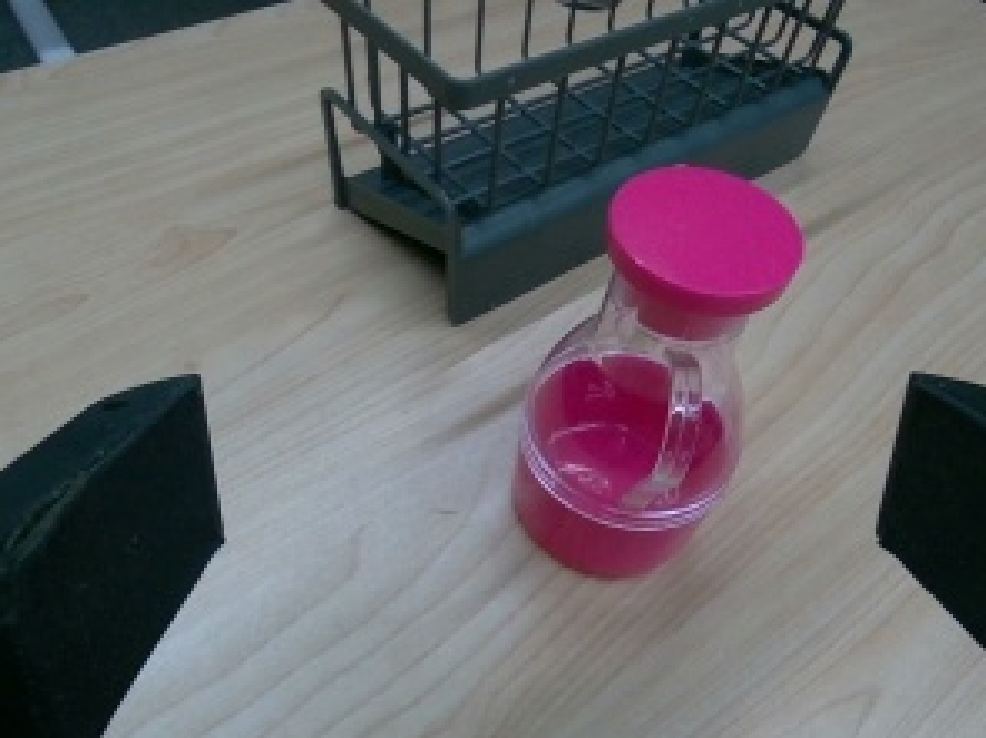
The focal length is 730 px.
[request] Which of the pink bottle and the round pink lid is the camera farther from? Return JSON.
[reply] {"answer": "pink bottle"}
[request] Not the length, the width: how wide is the pink bottle in metres? Roughly is fine. Return JSON.
[reply] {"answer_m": 0.05}
